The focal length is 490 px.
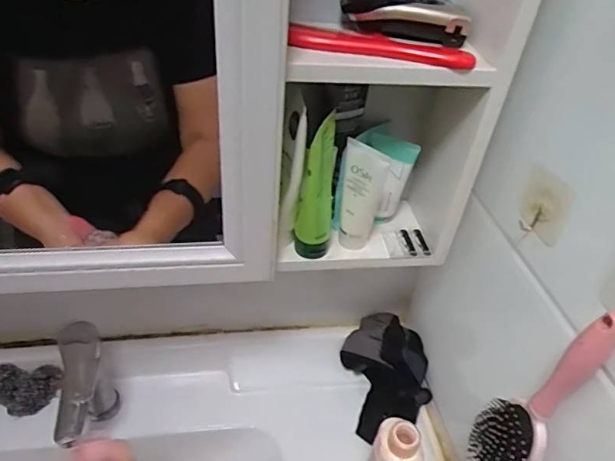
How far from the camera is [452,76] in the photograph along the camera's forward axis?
405 mm

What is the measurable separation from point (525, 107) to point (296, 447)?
52.9 cm

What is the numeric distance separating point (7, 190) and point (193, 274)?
0.367 meters

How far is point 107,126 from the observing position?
736mm

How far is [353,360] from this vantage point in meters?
0.732

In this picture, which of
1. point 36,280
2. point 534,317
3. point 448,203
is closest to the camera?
point 36,280

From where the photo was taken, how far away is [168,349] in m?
0.717

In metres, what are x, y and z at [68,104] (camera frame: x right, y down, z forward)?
(-0.337, -0.177, 0.697)

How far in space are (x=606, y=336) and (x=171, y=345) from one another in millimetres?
556

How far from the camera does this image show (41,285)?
0.453m

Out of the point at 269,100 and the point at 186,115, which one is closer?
the point at 269,100

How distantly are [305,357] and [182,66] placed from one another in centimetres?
46.9

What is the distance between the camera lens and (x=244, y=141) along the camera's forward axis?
0.401 metres

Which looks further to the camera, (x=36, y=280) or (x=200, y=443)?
(x=200, y=443)

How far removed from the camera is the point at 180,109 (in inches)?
30.56

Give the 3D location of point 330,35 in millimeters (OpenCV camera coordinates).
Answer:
(20, -163, 413)

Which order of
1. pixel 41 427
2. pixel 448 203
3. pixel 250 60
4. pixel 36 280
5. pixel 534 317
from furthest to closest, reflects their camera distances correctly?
pixel 534 317, pixel 41 427, pixel 448 203, pixel 36 280, pixel 250 60

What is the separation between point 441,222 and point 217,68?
0.937ft

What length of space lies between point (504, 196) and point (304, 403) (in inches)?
16.45

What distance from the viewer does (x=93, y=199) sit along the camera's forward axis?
771 mm

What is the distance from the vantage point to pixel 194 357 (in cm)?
72.7

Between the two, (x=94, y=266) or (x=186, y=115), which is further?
(x=186, y=115)

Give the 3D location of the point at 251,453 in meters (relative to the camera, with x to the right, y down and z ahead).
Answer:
(-0.078, 0.313, 0.689)
